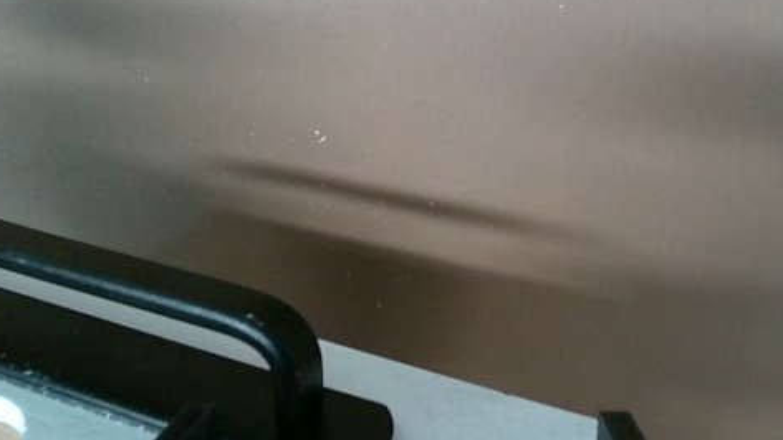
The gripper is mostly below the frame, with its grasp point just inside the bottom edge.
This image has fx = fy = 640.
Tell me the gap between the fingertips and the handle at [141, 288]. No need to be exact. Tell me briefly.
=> About 75 mm.
